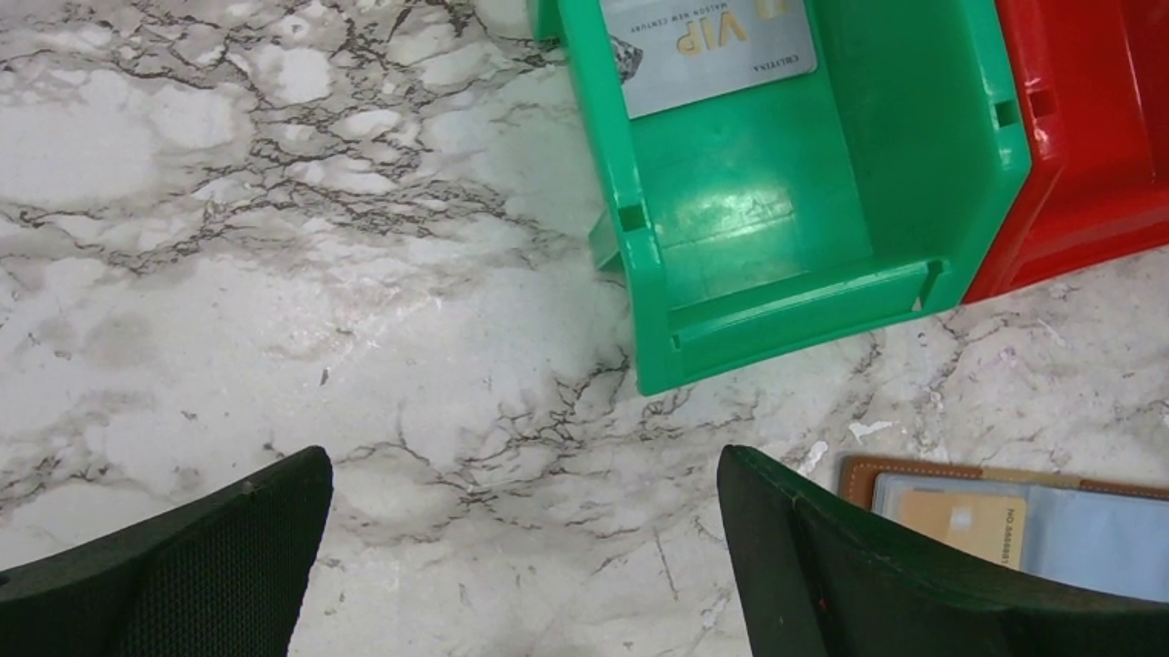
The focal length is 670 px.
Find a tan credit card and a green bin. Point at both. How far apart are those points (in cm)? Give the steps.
Tan credit card: at (969, 522), depth ~ 26.5 cm
Green bin: at (811, 193), depth ~ 26.2 cm
Difference across the image ~ 14.6 cm
Depth difference = 26.5 - 26.2 = 0.3 cm
Distance = sqrt(difference across the image**2 + depth difference**2) = sqrt(14.6**2 + 0.3**2) = 14.6 cm
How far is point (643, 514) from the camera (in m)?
0.272
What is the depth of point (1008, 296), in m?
0.272
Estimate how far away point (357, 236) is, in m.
0.261
